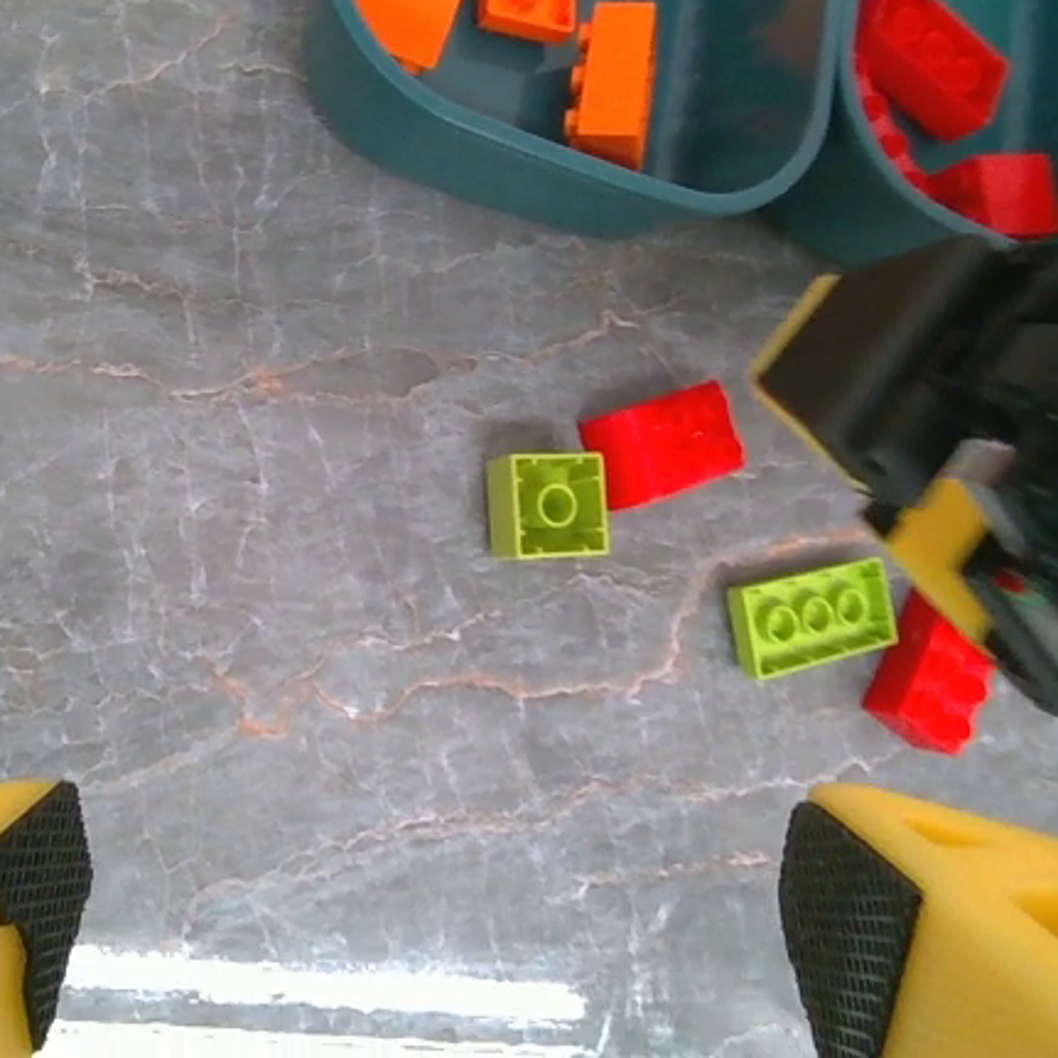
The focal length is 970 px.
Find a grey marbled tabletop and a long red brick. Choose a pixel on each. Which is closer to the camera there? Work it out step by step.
Grey marbled tabletop: pixel (20, 371), depth ≈ 26.8 cm
Long red brick: pixel (926, 676), depth ≈ 34.7 cm
Compare the depths: 26.8 < 34.7
Answer: grey marbled tabletop
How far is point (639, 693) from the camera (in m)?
0.326
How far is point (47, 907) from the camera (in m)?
0.085
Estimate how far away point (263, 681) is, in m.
0.282
